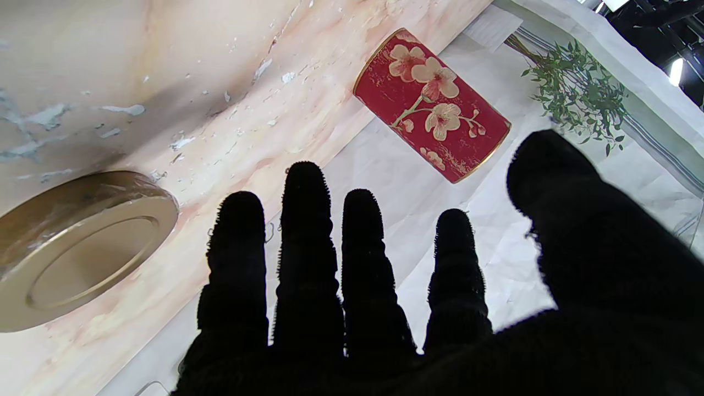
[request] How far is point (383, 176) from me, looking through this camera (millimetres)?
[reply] Looks like 608mm.
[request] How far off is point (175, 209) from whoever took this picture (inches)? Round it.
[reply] Point (175, 209) sits about 7in away.
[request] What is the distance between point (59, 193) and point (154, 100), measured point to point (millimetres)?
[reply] Straight line: 53mm.
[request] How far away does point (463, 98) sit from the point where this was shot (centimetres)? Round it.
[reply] Roughly 33cm from the viewpoint.
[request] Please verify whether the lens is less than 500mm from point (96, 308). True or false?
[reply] True.
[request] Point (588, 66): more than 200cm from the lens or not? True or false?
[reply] False.
